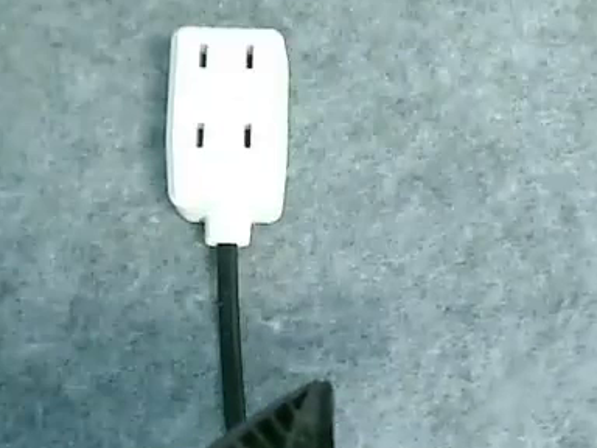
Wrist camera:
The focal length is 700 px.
Input: How wide is the outlet from the gripper's point of view?
Output: about 3 cm
Input: Length of the outlet (longest side)?
Output: about 6 cm
